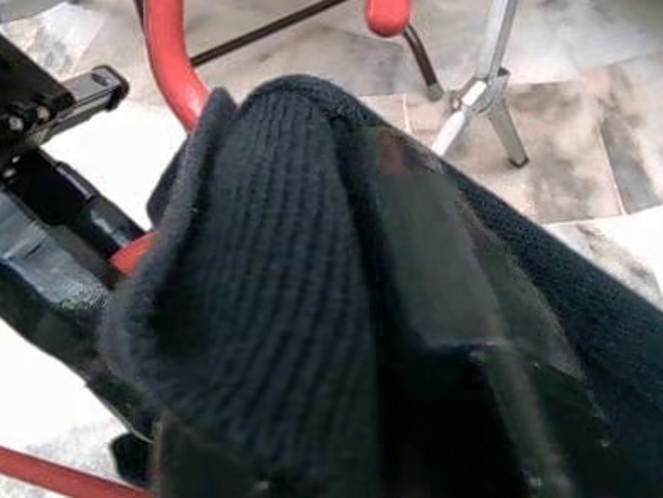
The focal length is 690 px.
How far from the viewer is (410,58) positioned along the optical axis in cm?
114.4

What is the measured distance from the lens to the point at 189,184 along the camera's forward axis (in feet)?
0.231

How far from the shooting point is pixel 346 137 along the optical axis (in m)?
0.083

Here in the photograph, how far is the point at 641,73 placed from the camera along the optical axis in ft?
3.898

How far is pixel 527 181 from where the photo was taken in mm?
1061

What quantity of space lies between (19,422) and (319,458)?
882mm

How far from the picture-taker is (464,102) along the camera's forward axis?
2.845 ft

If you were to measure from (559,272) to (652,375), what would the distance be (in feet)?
0.059

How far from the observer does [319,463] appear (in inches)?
2.87

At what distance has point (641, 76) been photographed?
1.183 m

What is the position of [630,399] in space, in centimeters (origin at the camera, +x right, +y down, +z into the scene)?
(3.9, 2.0, 9.6)

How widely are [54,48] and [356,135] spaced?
115.1 centimetres

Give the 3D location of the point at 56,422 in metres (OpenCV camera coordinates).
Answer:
(-0.345, 0.218, 0.847)

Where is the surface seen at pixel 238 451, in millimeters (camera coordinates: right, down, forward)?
(-10, 21, 72)

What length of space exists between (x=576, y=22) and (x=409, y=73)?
35.1 cm

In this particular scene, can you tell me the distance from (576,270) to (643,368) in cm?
1.5

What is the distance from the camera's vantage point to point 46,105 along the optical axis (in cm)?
16.5
